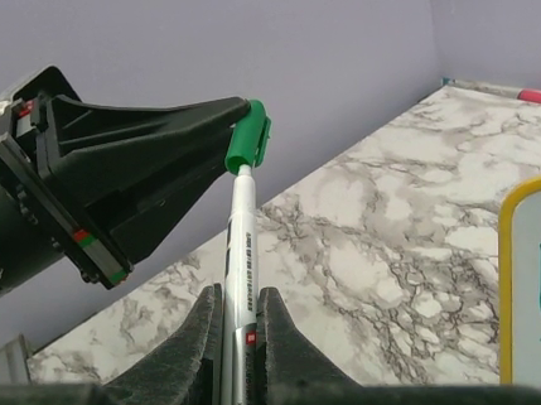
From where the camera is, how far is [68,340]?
0.57 metres

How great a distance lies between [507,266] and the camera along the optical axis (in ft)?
0.76

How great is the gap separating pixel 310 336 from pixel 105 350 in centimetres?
23.9

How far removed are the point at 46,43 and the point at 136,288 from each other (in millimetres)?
314

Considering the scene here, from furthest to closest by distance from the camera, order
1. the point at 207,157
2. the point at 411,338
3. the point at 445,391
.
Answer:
the point at 411,338 → the point at 207,157 → the point at 445,391

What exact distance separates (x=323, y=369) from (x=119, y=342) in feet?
1.66

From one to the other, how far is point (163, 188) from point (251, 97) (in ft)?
1.56

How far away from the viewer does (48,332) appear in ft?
2.05

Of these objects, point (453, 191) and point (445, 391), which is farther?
point (453, 191)

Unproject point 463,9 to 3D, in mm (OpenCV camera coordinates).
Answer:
(278, -277, 729)

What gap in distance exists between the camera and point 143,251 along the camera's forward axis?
21.7 centimetres

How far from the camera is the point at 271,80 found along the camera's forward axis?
671 millimetres

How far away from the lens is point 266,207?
0.67 metres

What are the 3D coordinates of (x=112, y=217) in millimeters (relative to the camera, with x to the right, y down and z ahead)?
(-67, 7, 210)

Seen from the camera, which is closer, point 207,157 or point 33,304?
point 207,157

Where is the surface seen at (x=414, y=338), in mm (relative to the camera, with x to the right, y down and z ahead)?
(124, 118, 421)

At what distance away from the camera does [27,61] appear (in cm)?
51.8

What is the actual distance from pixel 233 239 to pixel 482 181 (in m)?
0.48

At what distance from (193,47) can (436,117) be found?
13.76 inches

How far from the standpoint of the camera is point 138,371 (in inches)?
3.35

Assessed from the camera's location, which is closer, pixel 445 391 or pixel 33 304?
pixel 445 391

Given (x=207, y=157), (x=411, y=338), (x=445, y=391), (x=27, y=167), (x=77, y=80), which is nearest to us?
(x=445, y=391)

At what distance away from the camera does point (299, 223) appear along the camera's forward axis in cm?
61.2
